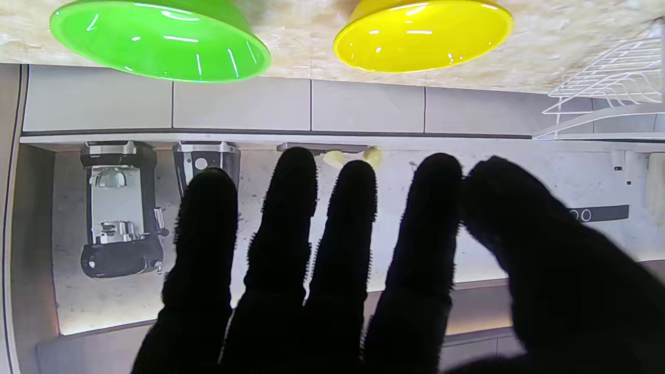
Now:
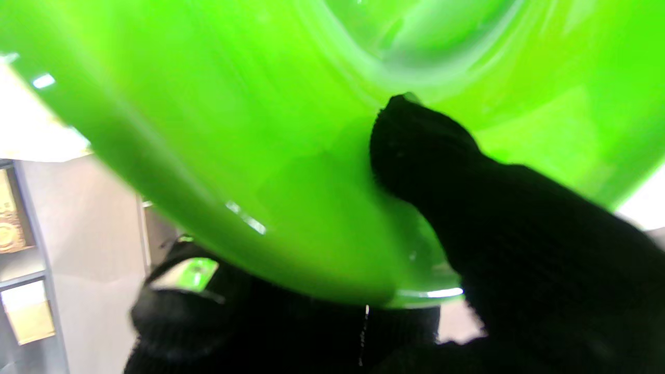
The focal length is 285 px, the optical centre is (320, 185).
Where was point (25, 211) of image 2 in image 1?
out of view
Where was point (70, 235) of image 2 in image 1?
out of view
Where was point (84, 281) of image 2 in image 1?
out of view
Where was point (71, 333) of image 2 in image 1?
out of view
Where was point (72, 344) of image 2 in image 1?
out of view
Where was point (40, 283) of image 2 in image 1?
out of view
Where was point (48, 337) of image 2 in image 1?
out of view
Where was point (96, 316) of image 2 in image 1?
out of view
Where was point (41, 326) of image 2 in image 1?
out of view
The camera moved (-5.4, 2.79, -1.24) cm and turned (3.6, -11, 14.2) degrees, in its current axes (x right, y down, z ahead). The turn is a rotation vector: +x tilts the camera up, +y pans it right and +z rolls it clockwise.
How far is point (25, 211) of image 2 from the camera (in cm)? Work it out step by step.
Match in image 1: out of view, so can't triangulate
Depth by eye ≈ 54.1 cm
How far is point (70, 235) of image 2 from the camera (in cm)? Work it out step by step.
Match in image 1: out of view, so can't triangulate
Depth by eye ≈ 53.9 cm
